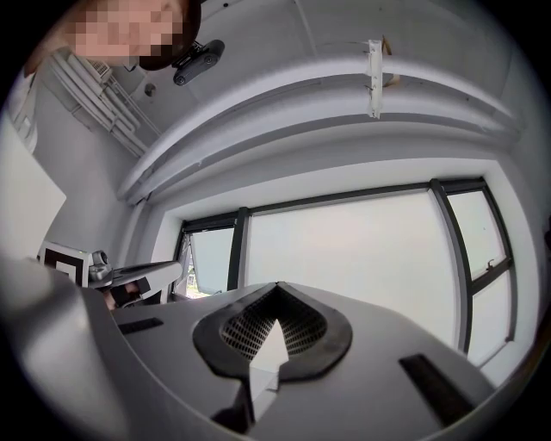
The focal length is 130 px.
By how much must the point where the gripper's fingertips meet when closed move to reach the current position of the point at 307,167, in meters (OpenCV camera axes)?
(0.187, -0.365, 0.634)

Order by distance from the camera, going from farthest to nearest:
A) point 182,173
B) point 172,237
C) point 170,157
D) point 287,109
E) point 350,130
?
point 172,237, point 182,173, point 170,157, point 350,130, point 287,109

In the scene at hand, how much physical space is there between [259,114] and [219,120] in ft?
0.89

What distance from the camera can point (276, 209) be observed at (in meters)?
1.06

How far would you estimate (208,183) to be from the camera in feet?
3.42

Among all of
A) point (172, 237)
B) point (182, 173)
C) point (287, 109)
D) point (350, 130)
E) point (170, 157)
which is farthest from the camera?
point (172, 237)

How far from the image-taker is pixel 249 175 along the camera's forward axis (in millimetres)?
890

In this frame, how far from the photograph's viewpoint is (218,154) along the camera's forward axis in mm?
896

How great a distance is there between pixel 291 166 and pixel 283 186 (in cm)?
13.9

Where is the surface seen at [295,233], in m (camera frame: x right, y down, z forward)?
(0.134, 0.108, 0.959)

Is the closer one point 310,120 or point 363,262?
point 310,120

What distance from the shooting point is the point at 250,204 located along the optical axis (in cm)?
107.4

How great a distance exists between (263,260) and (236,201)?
0.52 metres

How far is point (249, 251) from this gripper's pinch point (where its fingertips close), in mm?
954

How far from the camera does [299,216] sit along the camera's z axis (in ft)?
3.30

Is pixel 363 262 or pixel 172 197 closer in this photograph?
pixel 363 262

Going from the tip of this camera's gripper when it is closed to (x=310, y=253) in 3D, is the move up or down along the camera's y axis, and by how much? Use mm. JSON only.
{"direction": "down", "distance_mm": 183}

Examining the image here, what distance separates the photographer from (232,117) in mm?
634

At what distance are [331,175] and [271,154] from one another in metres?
0.45

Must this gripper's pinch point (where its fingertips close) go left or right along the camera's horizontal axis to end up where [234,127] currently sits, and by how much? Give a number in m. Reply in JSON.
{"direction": "left", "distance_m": 0.248}

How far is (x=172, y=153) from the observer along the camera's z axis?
0.80 meters

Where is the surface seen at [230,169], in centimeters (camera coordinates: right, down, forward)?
(-39.6, -41.9, 101.0)

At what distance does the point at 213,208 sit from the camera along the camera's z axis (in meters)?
1.13

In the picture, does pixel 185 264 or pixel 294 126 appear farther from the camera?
pixel 185 264

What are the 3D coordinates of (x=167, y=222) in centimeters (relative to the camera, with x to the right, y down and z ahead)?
(-122.2, 3.6, 118.7)

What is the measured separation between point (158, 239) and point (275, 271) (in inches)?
48.84

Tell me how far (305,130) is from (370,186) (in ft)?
1.97
